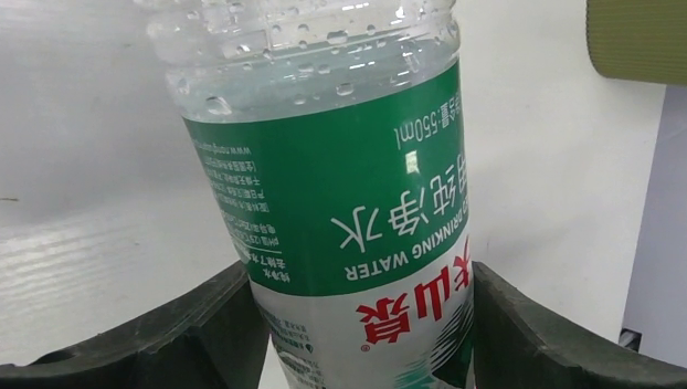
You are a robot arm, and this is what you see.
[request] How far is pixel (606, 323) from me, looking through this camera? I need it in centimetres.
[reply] 56 cm
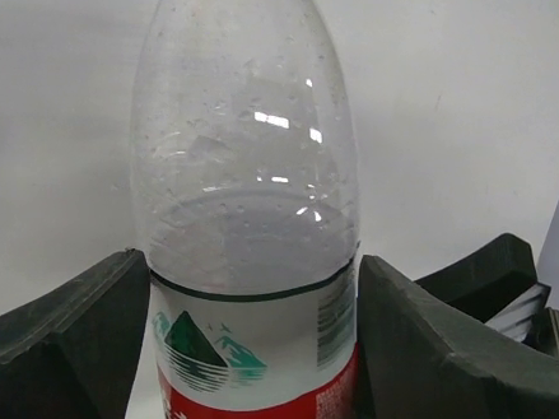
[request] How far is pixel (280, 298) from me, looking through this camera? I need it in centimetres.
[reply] 13 cm
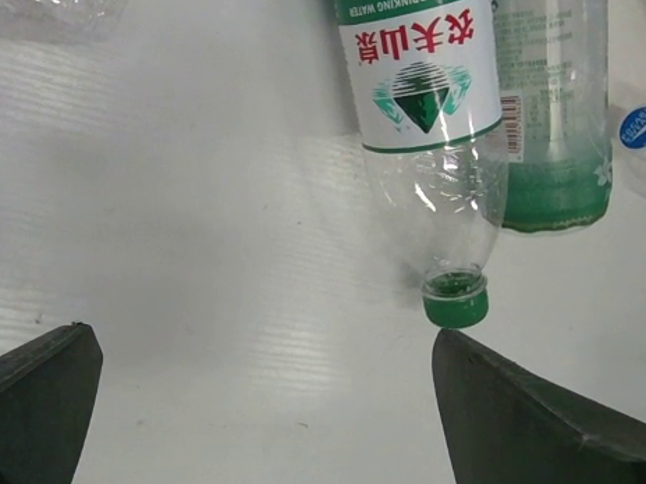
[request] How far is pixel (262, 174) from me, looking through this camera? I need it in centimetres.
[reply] 28 cm
